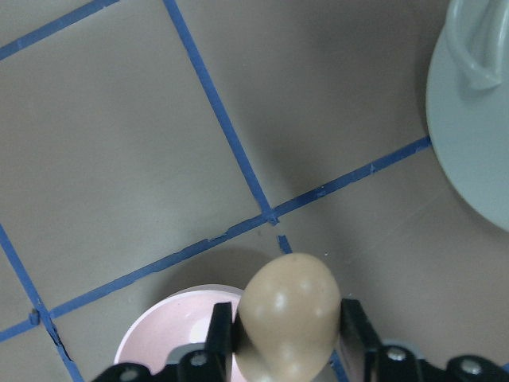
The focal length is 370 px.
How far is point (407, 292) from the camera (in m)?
0.36
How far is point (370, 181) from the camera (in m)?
0.35
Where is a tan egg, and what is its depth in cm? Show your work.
Location: (289, 306)
Endpoints: (237, 316), (338, 319)
Apparent size = √((338 − 237)² + (319 − 316)²) = 101 px
Real size ≈ 4.0 cm
Distance = focal length × real size ÷ apparent size = 370 × 4.0 ÷ 101 = 14.7 cm
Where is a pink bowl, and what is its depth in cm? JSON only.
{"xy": [177, 321], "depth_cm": 34.4}
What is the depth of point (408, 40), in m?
0.33
